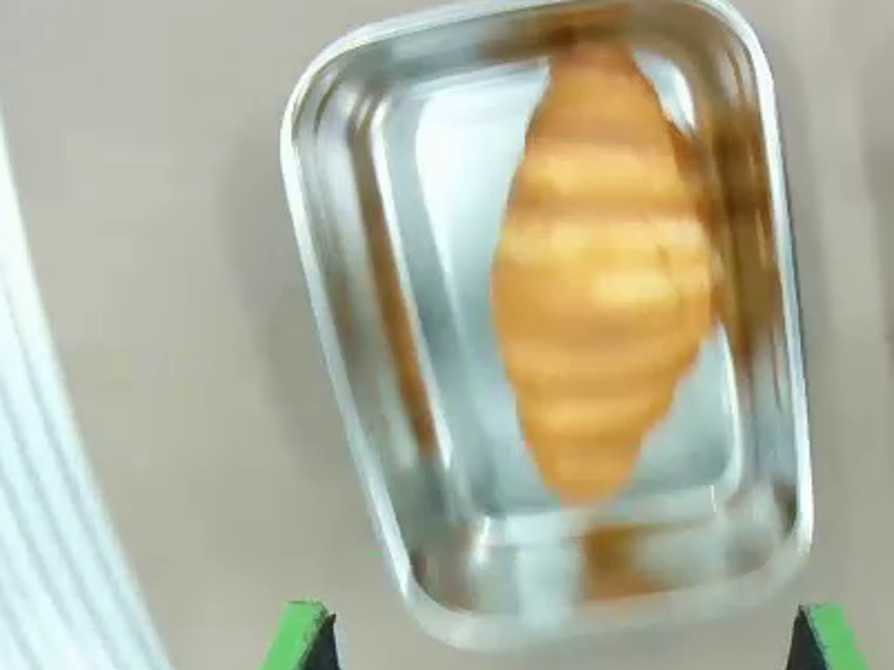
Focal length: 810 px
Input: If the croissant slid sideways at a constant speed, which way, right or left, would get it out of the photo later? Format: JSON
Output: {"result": "left"}
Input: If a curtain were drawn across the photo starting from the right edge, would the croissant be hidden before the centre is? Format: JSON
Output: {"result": "yes"}
